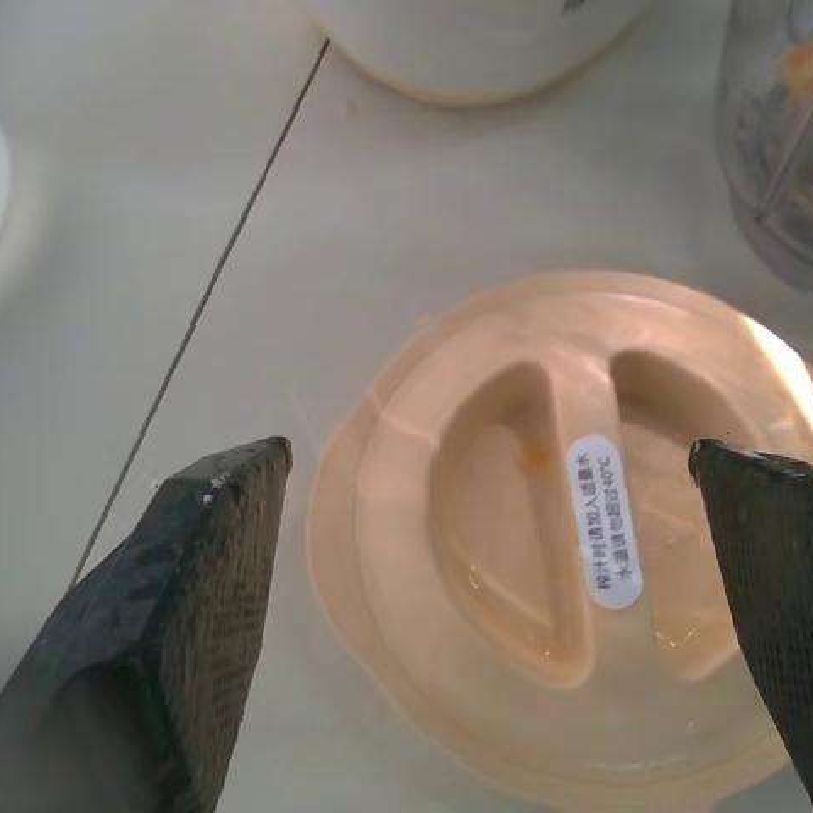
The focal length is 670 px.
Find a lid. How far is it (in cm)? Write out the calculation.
Pixel: (598, 525)
Opposite edges: (477, 769), (703, 295)
Size in the image = √((703 − 477)² + (769 − 295)²) = 525 px
True size ≈ 12.8 cm
Distance from the camera = focal length × true size / size in the image = 670 × 12.8 / 525 = 16.3 cm
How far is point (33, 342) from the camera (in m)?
0.219
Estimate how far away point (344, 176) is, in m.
0.227
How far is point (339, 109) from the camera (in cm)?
23.6
